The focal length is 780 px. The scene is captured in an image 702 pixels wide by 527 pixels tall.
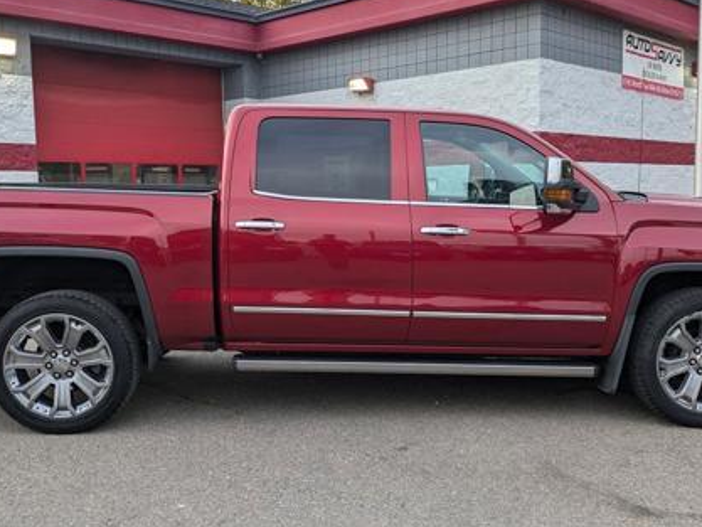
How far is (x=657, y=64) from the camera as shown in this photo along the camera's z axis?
44.3 feet

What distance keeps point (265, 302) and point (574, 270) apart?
1.86 m

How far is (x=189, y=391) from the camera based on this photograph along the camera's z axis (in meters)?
5.56

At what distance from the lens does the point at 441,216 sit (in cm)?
465

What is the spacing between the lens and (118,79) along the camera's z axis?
13136 millimetres

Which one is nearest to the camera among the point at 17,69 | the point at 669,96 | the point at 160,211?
the point at 160,211

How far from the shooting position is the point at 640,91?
13.2 m

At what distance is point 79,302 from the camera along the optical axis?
458 cm

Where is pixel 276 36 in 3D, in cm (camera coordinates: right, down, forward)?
(-134, -410, 1415)

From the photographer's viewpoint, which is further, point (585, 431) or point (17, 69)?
point (17, 69)

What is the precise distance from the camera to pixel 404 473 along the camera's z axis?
3953 mm

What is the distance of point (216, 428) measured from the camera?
15.5 ft

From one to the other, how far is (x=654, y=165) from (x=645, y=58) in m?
1.87

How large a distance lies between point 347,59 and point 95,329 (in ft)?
32.1

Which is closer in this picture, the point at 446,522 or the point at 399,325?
the point at 446,522

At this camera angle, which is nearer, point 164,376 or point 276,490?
point 276,490

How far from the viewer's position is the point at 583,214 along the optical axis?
4689 millimetres

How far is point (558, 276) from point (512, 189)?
0.60m

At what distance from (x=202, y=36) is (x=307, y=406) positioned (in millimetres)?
9985

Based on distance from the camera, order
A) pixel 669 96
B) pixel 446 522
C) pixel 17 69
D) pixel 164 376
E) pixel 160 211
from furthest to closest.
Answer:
pixel 669 96 → pixel 17 69 → pixel 164 376 → pixel 160 211 → pixel 446 522

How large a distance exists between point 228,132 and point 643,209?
259cm

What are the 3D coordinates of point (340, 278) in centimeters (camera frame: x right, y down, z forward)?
(-6, 9, 463)

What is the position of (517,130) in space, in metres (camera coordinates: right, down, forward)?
(1.03, -0.82, 4.85)
